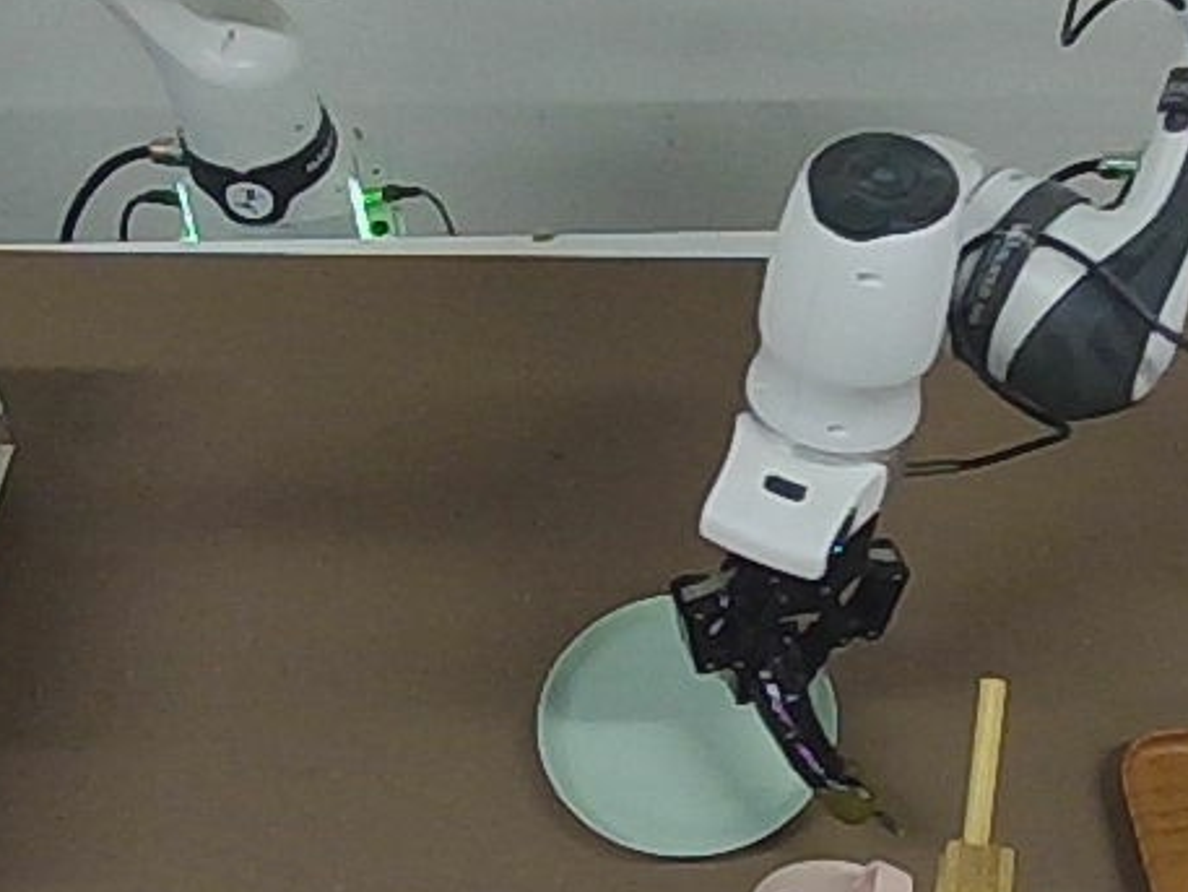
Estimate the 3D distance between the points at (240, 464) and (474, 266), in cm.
24.7
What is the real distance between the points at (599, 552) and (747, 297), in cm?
25.9
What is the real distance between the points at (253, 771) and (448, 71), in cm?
110.2
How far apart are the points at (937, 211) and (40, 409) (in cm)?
73.8
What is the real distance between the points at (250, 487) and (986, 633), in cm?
51.4
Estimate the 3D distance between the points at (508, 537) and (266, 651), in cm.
17.4
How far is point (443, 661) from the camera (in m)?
1.028
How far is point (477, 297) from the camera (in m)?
1.218
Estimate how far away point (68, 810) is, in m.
0.965
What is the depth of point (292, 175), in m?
1.273
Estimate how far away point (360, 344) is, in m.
1.187
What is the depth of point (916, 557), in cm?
107.8
